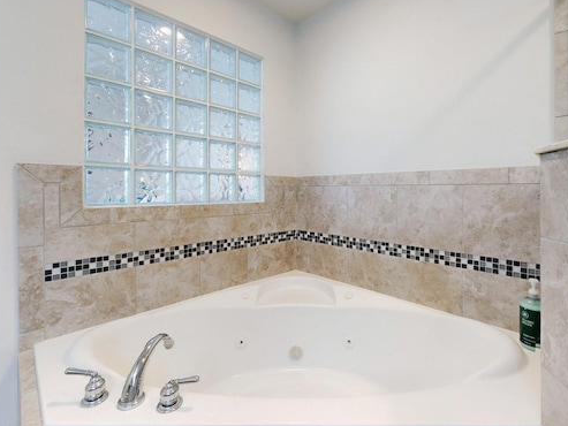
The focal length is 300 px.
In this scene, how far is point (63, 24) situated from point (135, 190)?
31.0 inches

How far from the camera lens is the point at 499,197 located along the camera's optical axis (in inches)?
53.0

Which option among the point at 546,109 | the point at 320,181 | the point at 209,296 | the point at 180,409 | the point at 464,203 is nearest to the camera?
the point at 180,409

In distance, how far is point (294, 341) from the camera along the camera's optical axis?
1.75m

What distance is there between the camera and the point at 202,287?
5.97ft

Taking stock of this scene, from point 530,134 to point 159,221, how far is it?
183 centimetres

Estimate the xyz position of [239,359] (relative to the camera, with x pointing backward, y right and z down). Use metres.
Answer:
(-1.70, -0.24, 0.78)

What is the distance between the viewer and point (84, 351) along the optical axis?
121 cm

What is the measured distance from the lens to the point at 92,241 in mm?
1428

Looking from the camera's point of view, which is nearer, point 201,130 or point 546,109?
point 546,109

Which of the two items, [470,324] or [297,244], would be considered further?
[297,244]

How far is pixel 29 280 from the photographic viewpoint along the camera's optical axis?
50.8 inches

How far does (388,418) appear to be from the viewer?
0.84m

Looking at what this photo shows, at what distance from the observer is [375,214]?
5.95ft

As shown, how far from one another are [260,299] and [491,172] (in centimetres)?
140

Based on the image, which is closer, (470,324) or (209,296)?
(470,324)

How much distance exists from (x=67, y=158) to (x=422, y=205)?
174 cm

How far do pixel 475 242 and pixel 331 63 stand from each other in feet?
4.75

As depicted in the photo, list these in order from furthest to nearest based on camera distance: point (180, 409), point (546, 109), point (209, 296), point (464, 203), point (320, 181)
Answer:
point (320, 181) → point (209, 296) → point (464, 203) → point (546, 109) → point (180, 409)

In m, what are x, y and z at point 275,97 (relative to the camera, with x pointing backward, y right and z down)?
(-2.16, -0.05, -0.86)

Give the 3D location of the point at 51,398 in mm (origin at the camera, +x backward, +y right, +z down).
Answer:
(-957, -680, 539)

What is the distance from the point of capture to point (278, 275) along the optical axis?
87.0 inches

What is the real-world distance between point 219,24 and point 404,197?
1543mm
